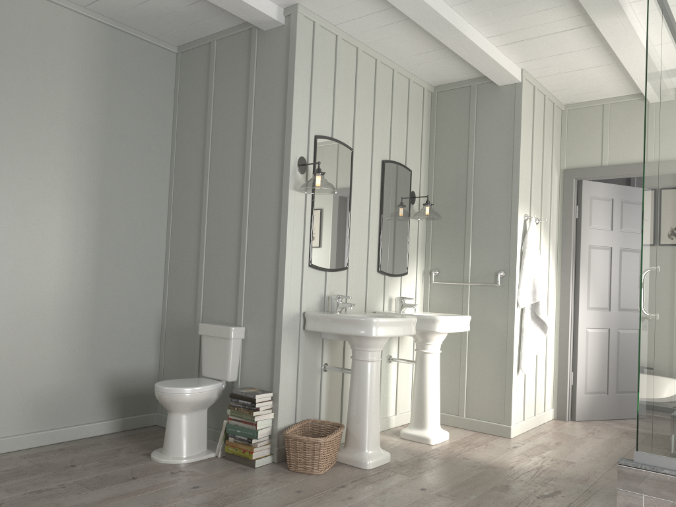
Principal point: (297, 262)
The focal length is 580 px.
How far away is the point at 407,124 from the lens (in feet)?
15.1

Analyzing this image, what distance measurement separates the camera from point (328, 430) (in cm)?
387

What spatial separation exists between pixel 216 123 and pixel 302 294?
135 centimetres

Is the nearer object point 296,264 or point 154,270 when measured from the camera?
point 296,264

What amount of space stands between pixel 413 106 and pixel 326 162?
4.30ft

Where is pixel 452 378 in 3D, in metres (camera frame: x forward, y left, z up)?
(4.66, -1.24, -0.93)

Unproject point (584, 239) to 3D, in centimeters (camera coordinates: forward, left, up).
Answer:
(511, -252, 20)

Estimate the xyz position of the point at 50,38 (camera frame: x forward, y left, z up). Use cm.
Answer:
(360, 152, 138)

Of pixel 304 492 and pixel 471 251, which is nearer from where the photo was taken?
pixel 304 492

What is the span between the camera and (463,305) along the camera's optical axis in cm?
462

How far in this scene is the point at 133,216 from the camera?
13.3 ft

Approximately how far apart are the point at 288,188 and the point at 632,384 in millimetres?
3859

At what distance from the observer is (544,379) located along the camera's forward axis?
16.2ft

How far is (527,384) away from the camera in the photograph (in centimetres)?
457

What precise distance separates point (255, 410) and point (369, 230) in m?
1.56

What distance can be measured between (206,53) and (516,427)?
3.57 metres

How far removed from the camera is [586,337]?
510 cm

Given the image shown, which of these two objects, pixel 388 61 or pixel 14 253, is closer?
pixel 14 253

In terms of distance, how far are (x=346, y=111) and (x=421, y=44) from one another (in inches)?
28.8

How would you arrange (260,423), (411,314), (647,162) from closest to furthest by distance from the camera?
(647,162)
(260,423)
(411,314)

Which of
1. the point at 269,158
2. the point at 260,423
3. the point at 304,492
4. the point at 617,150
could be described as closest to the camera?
the point at 304,492

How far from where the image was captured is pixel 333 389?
391 centimetres

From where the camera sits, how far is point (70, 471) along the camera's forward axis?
3145 mm
